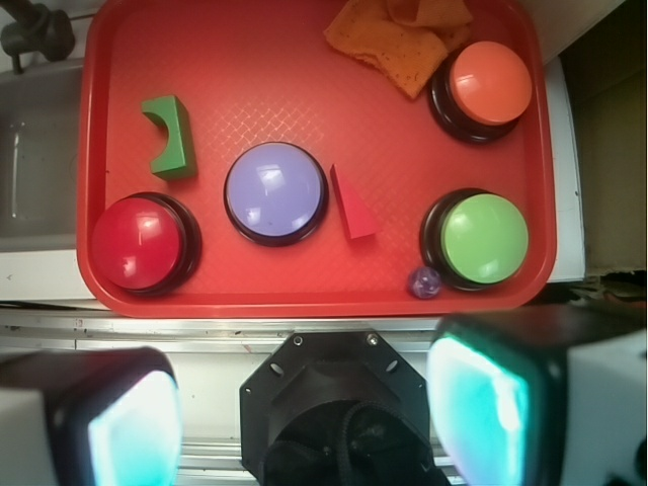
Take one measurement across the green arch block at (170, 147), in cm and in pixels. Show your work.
Physical span ≈ 6.5 cm
Edges: (163, 97), (175, 178)
Apparent span = √((175 - 163)² + (178 - 97)²) = 82 px
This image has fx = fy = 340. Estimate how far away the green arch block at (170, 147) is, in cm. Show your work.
Depth = focal length · physical span / apparent span = 340 · 6.5 / 82 = 27.0 cm
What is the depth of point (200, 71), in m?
0.285
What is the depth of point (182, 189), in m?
0.279
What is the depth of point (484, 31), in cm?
29.2
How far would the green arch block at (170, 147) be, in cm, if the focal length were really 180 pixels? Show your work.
Depth = focal length · physical span / apparent span = 180 · 6.5 / 82 = 14.3 cm
